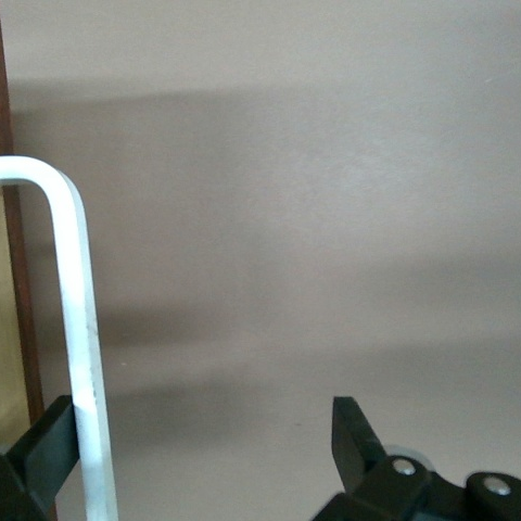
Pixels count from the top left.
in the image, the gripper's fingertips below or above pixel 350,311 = below
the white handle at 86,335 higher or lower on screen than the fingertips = higher
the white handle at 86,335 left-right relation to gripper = left
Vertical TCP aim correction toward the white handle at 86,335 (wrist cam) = up
